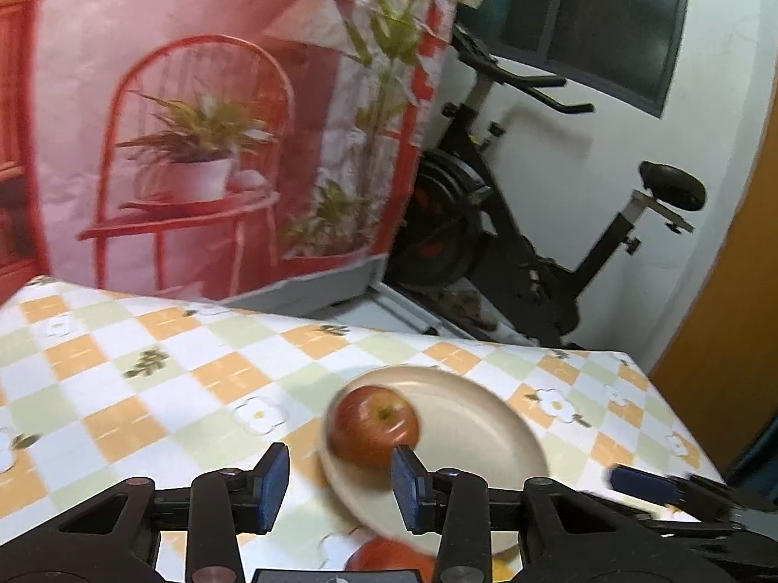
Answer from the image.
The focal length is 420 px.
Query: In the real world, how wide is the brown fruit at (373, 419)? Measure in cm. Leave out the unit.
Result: 6.4
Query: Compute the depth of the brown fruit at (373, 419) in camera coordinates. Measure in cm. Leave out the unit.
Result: 28.8
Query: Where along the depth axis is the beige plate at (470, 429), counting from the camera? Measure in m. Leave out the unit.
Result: 0.370
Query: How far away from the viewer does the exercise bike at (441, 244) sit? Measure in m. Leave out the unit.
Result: 1.323
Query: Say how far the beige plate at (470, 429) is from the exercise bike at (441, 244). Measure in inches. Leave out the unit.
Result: 42.1
